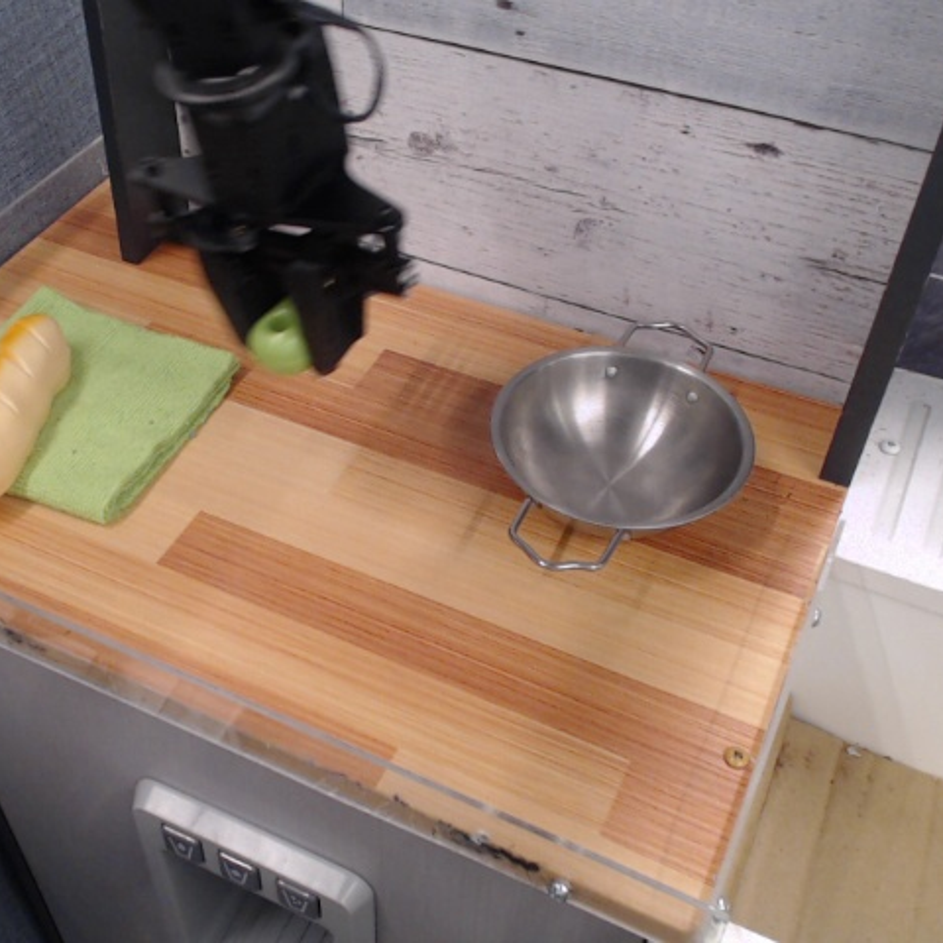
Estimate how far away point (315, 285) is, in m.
0.389
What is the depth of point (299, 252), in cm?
39.0
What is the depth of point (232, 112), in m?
0.358
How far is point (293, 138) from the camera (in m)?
0.376
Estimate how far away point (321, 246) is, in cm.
38.8
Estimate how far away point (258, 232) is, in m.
0.408
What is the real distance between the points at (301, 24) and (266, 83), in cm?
3.9
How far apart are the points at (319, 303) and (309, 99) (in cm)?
6.4
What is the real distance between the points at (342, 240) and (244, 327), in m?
0.056
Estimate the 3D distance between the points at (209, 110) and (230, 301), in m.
0.083
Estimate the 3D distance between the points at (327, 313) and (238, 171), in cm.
5.4
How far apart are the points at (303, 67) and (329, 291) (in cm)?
7.0
